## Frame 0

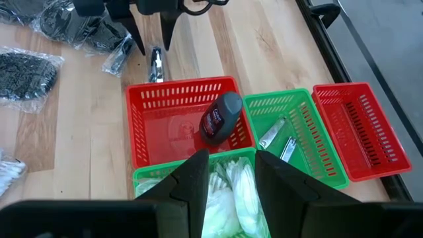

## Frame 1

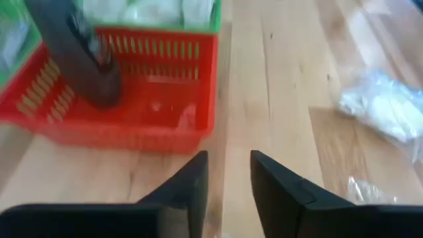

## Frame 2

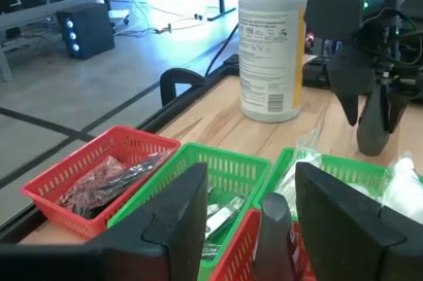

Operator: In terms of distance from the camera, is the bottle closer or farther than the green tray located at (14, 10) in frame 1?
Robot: Closer
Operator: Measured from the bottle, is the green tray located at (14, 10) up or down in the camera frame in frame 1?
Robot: Up
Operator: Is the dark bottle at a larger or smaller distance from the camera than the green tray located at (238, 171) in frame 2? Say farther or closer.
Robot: Closer
